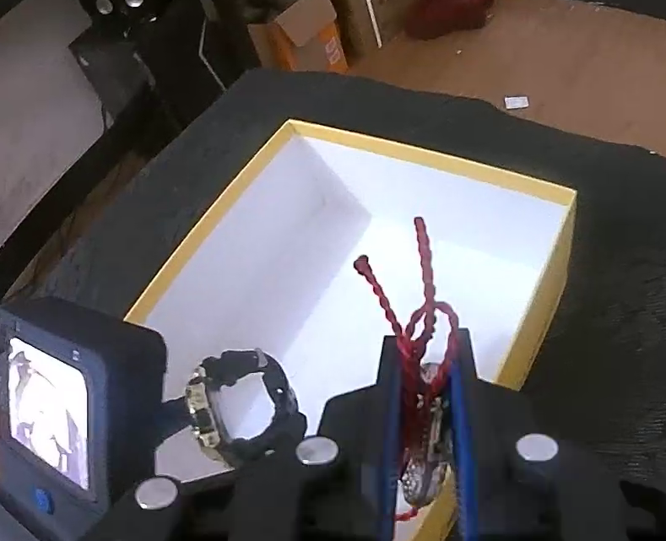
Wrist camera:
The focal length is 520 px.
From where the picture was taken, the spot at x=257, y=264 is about 441 mm away.
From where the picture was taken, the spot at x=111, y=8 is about 1001 mm away.
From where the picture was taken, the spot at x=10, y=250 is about 1280 mm away.
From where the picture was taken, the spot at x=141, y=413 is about 166 mm away.
